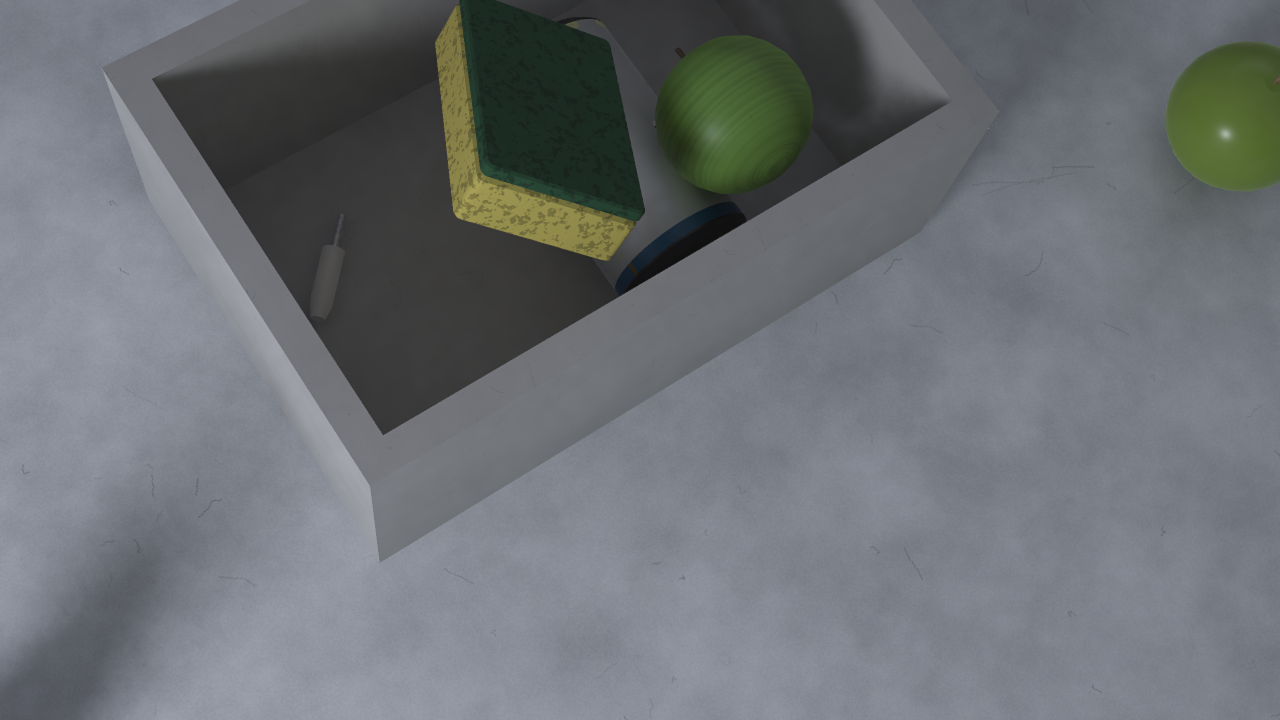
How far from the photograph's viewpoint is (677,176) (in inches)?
28.59

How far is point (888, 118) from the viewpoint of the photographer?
74.8cm

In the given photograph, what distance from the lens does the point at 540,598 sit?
2.377 ft

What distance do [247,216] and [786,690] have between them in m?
0.322

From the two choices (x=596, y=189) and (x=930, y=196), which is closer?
(x=596, y=189)

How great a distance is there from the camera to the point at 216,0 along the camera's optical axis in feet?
2.646

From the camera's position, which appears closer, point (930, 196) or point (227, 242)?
point (227, 242)

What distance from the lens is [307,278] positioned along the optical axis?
0.760 meters

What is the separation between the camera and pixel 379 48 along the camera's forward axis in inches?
29.27

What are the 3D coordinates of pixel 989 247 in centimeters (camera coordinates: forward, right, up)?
(80.9, 16.8, 5.4)

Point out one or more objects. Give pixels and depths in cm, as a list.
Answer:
- sponge (536, 129): 64.9 cm

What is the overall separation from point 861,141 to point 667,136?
12.4 centimetres

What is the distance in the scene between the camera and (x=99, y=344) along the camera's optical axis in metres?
0.741

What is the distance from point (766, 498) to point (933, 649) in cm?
9.8

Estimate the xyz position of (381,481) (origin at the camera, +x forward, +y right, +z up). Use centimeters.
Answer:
(61.4, -9.4, -4.4)

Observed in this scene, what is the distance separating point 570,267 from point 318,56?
5.84 inches

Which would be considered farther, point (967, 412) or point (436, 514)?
point (967, 412)

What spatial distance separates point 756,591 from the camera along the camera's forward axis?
73.7cm
